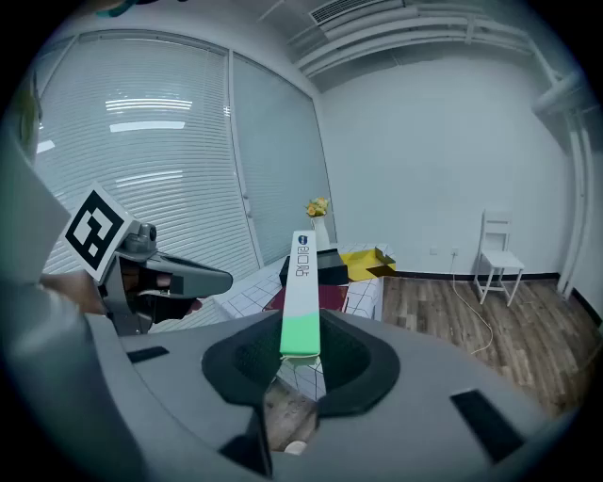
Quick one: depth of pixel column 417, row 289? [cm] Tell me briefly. About 133.0 centimetres.
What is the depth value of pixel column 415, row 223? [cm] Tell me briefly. Pixel column 415, row 223 sits about 131.1 centimetres away.
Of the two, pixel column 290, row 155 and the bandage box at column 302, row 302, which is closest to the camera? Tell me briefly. Looks like the bandage box at column 302, row 302.
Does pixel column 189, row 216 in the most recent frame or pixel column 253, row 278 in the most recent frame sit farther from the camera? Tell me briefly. pixel column 253, row 278 in the most recent frame
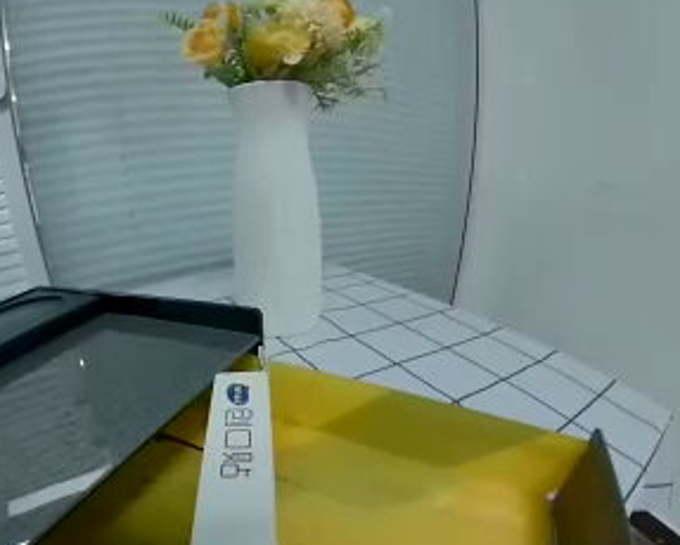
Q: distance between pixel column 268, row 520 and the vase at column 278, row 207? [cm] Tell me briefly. It's about 29.3 centimetres.
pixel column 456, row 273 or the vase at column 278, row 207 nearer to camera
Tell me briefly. The vase at column 278, row 207.
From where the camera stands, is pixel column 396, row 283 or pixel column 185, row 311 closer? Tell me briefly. Pretty sure it's pixel column 185, row 311.
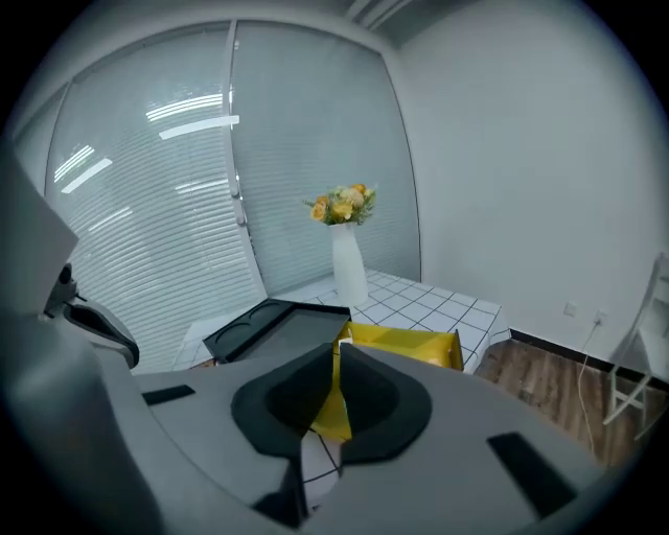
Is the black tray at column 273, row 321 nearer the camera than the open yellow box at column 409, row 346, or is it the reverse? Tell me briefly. The open yellow box is closer to the camera.
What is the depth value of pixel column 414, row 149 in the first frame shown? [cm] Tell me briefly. The depth is 109.5 centimetres.
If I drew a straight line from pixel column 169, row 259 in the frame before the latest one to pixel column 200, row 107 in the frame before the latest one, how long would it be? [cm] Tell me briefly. Close to 26.5 centimetres.
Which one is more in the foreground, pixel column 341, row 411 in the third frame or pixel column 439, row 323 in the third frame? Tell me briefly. Pixel column 341, row 411 in the third frame is closer to the camera.
